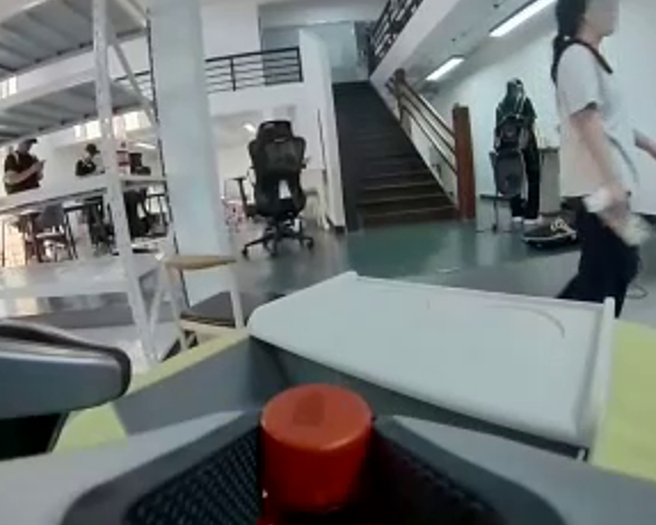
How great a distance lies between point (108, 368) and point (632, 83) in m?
4.068

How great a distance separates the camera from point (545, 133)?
3.761 meters

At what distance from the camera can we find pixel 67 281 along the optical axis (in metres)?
1.317

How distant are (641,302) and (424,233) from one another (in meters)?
1.862

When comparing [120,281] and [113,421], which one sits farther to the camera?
[120,281]

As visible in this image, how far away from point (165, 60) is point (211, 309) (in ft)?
4.233

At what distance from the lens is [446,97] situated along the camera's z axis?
5.655 meters

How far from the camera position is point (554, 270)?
6.715 feet

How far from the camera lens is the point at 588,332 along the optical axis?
0.617ft

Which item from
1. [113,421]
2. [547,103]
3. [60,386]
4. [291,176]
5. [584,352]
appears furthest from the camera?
[547,103]

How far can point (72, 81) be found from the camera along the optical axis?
109.0cm

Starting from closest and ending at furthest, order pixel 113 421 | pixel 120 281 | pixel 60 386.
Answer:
pixel 60 386, pixel 113 421, pixel 120 281

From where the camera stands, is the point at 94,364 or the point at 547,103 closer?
the point at 94,364

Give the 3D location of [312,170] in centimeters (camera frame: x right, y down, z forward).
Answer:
(-21.5, -124.4, 454.6)

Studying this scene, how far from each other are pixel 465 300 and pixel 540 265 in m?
2.161

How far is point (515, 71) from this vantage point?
401.3 centimetres

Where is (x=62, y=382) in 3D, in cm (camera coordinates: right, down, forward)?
(-12.9, 6.0, 14.1)

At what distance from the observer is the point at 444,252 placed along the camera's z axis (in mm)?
2464

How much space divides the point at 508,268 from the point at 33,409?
2278 mm

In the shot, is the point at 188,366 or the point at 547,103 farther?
the point at 547,103

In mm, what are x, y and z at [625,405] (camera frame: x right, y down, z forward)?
(235, 115, 217)

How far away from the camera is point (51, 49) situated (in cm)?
146.6

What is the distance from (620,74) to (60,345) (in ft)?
13.752
